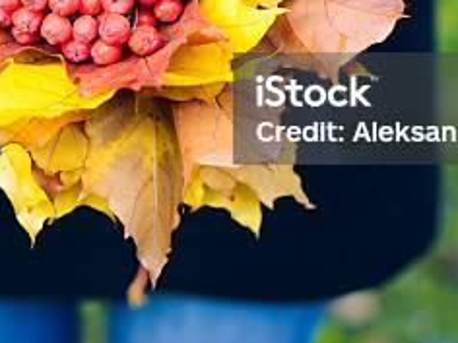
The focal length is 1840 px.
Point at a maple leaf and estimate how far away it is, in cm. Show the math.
Location: (136, 175)
Endpoints: (119, 99), (158, 278)
Size in the image = √((158 − 119)² + (278 − 99)²) = 183 px
Real size ≈ 10.3 cm
Depth = focal length × real size / size in the image = 1840 × 10.3 / 183 = 103.6 cm
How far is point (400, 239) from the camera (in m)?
1.395
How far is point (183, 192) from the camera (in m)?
1.042
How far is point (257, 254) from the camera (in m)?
1.345
